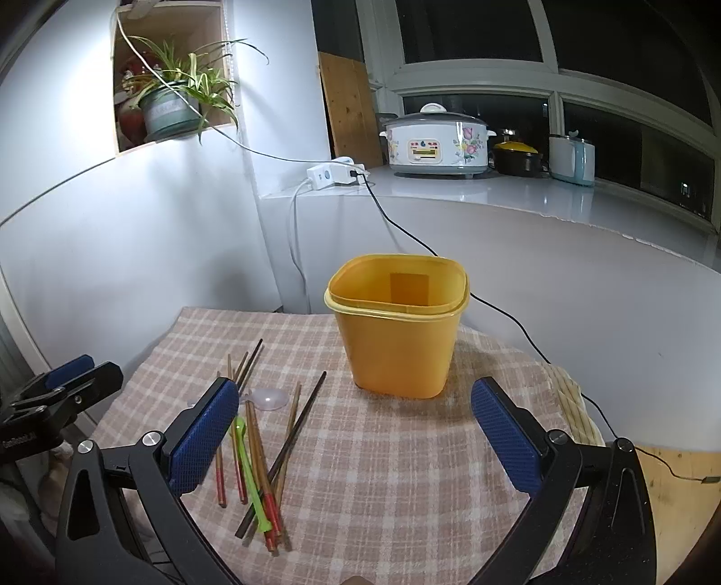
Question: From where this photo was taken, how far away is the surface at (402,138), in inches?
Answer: Approximately 21.8 inches.

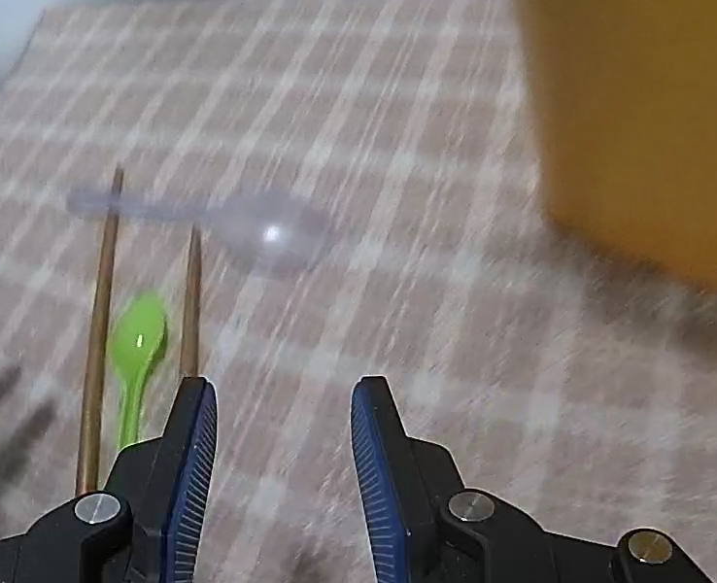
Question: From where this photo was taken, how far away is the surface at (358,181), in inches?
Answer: Approximately 9.9 inches.

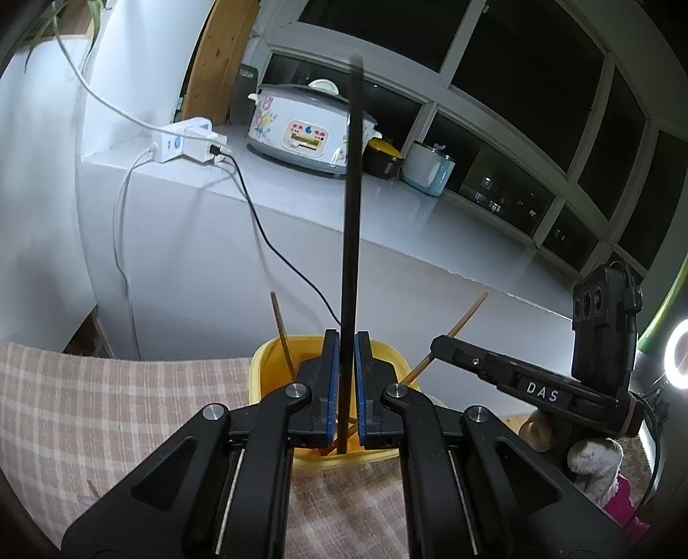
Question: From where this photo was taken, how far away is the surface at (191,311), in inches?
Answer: Approximately 15.3 inches.

